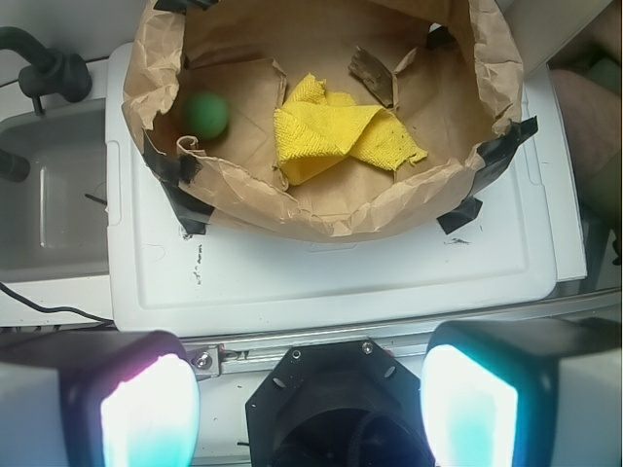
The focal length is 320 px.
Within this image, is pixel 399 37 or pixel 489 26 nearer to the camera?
pixel 489 26

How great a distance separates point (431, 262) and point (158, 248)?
0.248 meters

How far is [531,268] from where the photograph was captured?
11.13 inches

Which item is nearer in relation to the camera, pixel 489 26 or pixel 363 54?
pixel 489 26

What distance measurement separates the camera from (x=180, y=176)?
18.1cm

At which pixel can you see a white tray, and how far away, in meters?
(321, 277), 0.285 meters

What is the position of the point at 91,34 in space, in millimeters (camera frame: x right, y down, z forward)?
(-202, -201, 293)

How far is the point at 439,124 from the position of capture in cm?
29.4

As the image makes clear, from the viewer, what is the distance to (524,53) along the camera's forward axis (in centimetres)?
28.5

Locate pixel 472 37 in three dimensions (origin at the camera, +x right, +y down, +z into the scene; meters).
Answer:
(0.117, -0.133, 0.200)

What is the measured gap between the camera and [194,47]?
0.278 m

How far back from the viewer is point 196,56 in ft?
0.944

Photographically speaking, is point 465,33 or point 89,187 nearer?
point 465,33

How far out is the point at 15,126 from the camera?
0.335m

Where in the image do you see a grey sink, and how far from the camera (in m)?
(54, 195), 0.373 m

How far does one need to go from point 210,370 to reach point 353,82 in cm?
29.4

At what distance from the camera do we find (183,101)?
29.7 centimetres

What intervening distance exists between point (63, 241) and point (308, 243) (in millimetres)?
293

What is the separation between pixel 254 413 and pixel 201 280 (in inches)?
4.80
